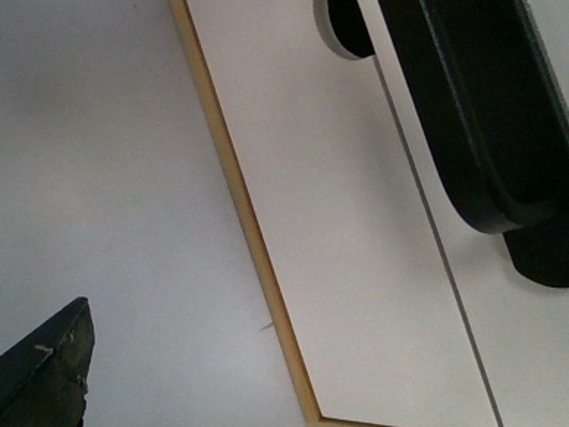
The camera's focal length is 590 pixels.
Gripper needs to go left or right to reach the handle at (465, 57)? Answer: Right.
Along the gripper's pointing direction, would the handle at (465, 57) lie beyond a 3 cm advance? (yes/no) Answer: Yes.
